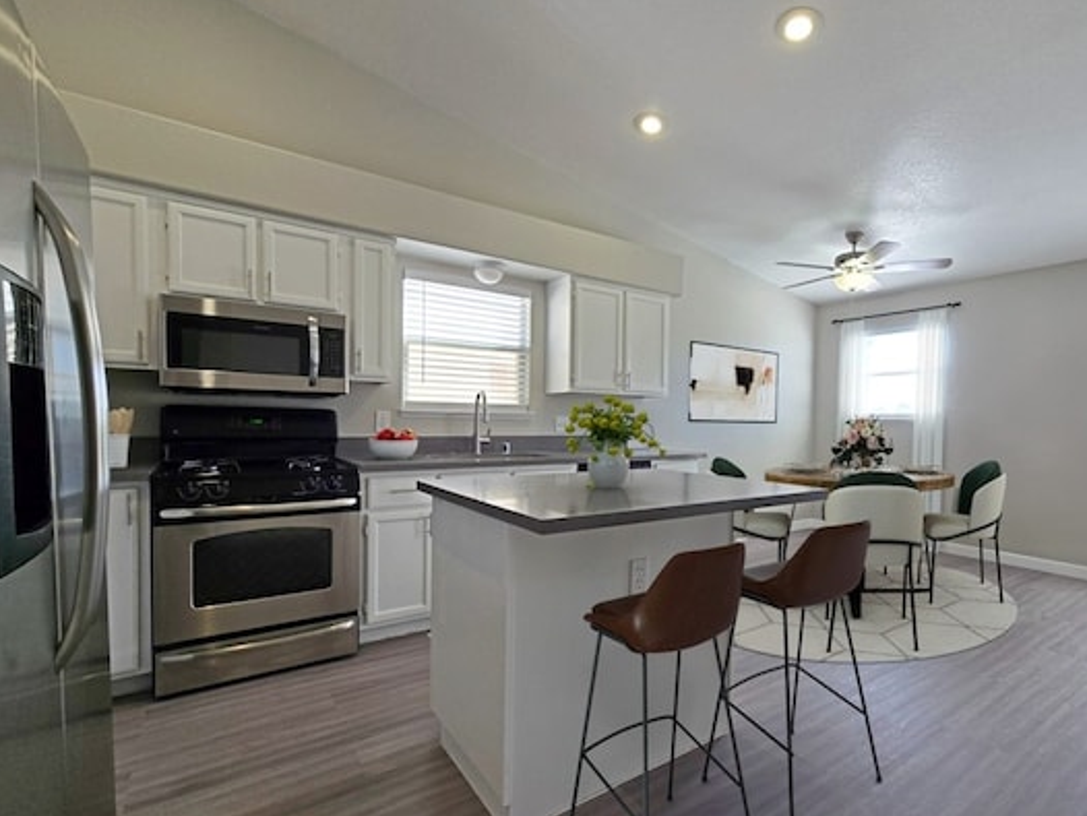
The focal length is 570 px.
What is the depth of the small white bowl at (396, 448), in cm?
345.1
